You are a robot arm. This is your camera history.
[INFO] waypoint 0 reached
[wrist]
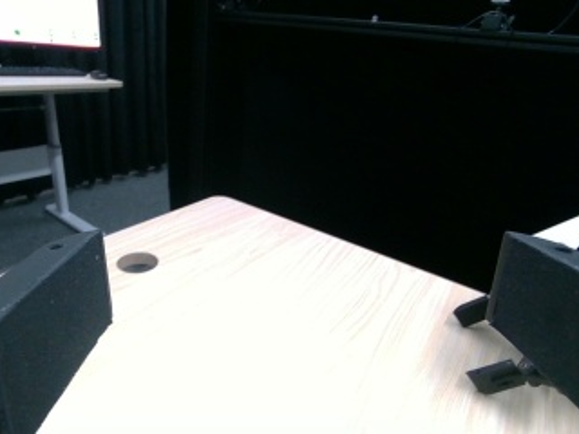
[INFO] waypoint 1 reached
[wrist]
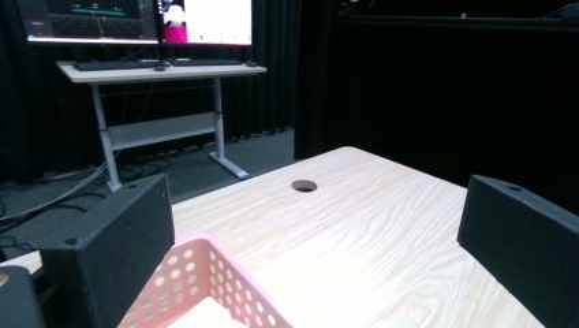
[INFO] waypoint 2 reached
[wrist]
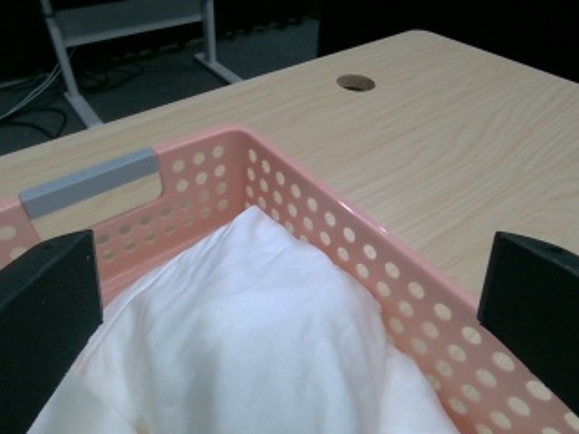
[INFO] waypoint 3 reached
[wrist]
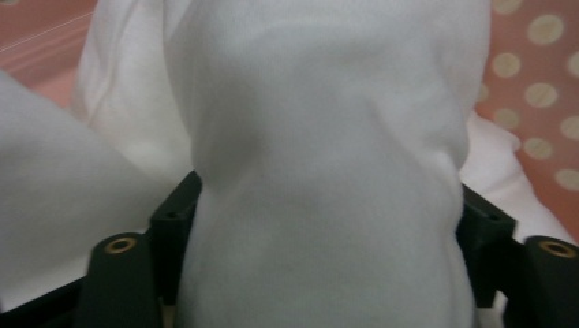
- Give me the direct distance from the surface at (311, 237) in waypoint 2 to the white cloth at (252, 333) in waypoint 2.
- 0.10 m
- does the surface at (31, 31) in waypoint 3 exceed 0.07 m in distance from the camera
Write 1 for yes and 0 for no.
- 1
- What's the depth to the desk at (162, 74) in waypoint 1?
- 1.48 m
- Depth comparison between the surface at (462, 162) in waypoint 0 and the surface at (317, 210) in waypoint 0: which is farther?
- the surface at (317, 210) in waypoint 0
